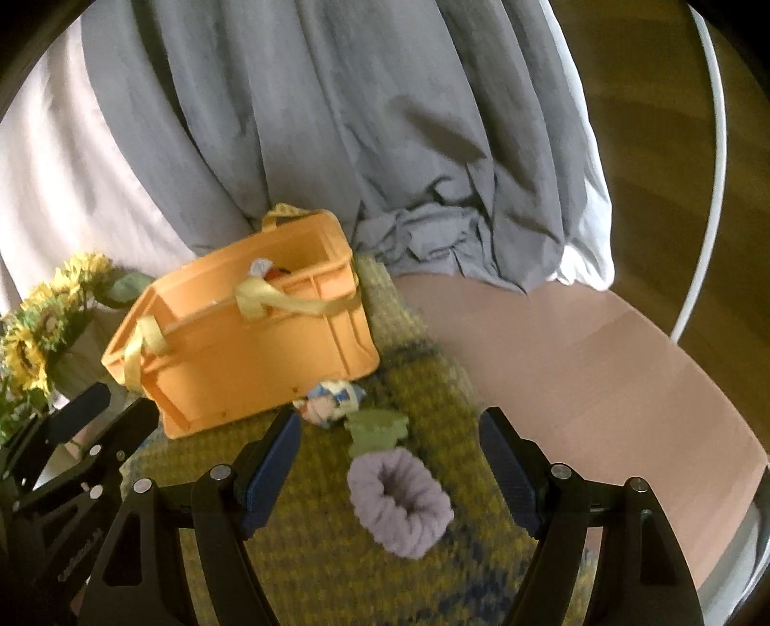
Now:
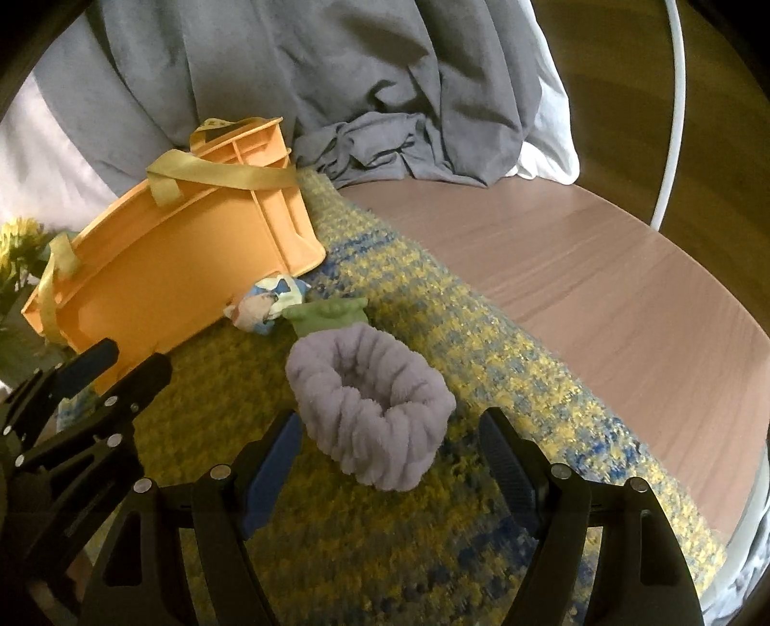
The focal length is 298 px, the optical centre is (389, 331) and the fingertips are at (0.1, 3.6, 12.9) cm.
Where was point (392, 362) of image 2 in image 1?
[418, 485]
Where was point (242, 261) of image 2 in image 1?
[310, 361]
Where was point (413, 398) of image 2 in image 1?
[427, 511]
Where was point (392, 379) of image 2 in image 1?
[417, 496]
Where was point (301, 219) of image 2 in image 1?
[362, 331]
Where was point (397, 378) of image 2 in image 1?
[420, 497]
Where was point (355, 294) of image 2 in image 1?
[399, 405]
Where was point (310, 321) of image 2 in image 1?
[364, 435]
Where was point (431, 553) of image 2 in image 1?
[422, 599]
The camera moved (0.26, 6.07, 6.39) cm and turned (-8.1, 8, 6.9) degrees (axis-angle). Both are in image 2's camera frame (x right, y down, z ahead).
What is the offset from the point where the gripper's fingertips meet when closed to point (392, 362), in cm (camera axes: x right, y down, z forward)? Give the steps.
Match in image 1: (418, 485)
Lens distortion: too large to triangulate
Estimated depth ~ 12.7 cm
Right of the camera = (x - centre x) * depth / focal length = (392 - 389) * 12.7 / 298 = 0.1 cm
Down from the camera = (y - centre y) * depth / focal length = (362 - 331) * 12.7 / 298 = 1.3 cm
From the fingertips = (right, down, depth) - fingertips = (0.1, 1.3, 12.7) - (0.1, 3.6, 12.9) = (0.0, -2.3, -0.2) cm
Is that point where the fingertips would close? no
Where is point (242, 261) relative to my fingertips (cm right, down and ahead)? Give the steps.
Match in image 1: (310, 361)
Lens distortion: too large to triangulate
Estimated depth ~ 22.5 cm
Right of the camera ~ -12.4 cm
Down from the camera ~ -6.0 cm
From the fingertips = (right, down, depth) - fingertips = (-12.4, -6.0, 22.5) - (0.1, 3.6, 12.9) = (-12.5, -9.6, 9.6) cm
Is that point where the fingertips would close? no
